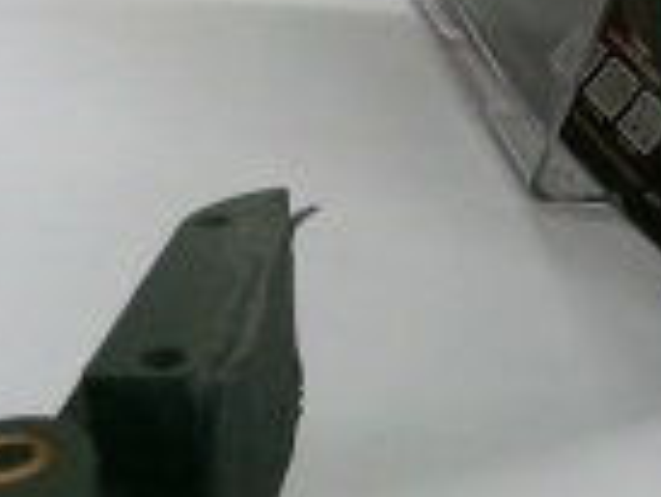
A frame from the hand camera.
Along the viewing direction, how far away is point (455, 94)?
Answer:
372 mm
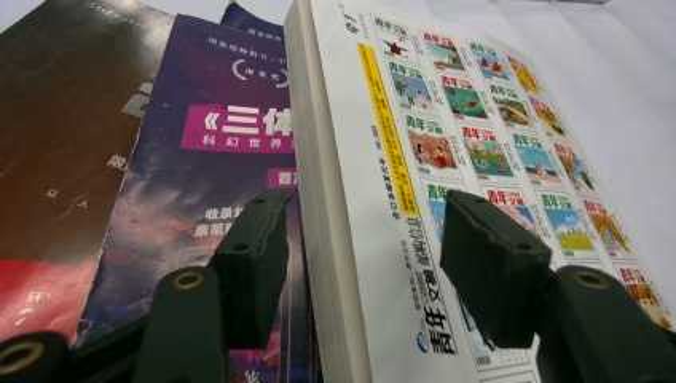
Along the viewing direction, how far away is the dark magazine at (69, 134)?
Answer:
155 mm
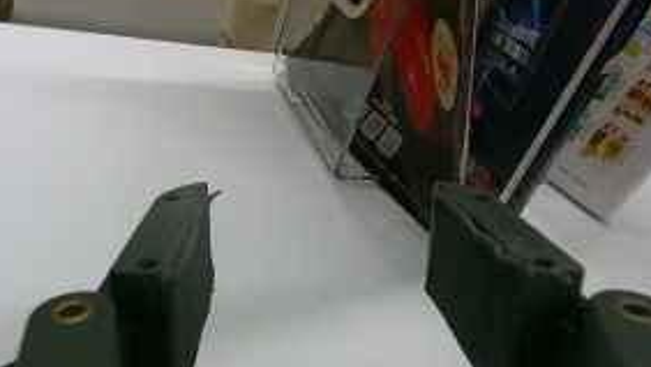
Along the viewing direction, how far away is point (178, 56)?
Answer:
409 mm
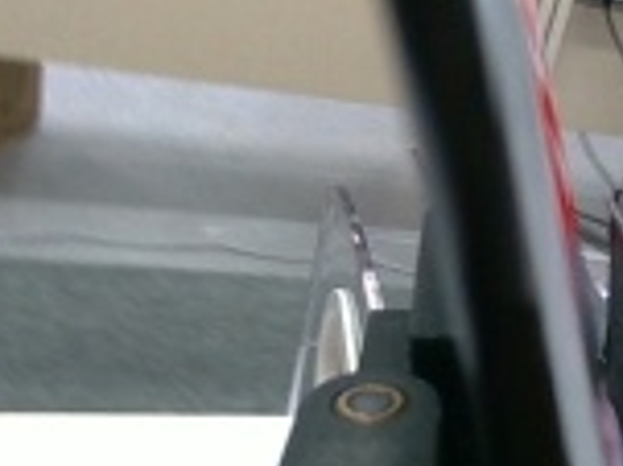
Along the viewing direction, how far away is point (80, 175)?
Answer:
1856 mm
